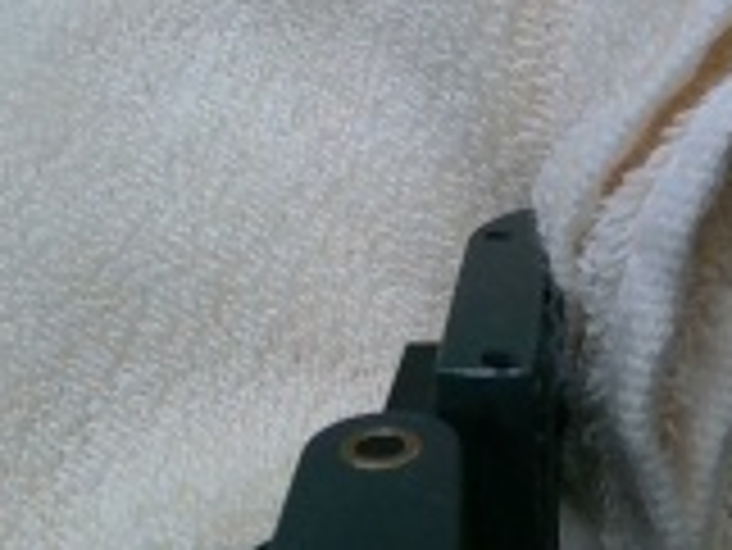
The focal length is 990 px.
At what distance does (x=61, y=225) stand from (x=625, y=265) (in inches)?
2.62

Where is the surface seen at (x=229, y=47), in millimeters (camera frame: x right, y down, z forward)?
(-14, -25, 113)

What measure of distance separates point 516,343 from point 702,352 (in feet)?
0.051

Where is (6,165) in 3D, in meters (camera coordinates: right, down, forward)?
(-0.040, -0.013, 0.124)

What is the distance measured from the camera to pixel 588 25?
85 millimetres

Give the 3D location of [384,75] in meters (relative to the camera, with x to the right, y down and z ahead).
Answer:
(0.002, -0.020, 0.100)

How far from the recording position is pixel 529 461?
0.074m

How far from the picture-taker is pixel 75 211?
0.117 meters

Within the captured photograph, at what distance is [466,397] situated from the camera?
7.4 centimetres

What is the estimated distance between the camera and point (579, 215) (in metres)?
0.080

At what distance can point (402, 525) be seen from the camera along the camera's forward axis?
2.48 inches

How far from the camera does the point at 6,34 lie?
0.132 metres

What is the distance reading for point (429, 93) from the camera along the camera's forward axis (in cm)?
9.7

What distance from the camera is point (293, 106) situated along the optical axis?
0.107 metres
